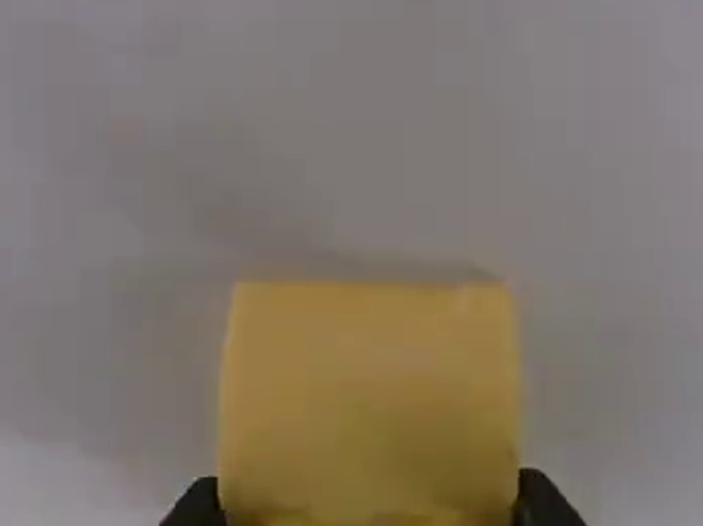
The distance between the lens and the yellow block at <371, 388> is 83 mm.
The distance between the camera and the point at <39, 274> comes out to 95 mm.
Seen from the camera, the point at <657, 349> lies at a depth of 98 mm.
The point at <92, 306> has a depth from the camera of 98 mm.
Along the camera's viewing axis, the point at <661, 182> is 86 mm out.
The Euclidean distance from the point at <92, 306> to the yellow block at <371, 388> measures 37 mm.
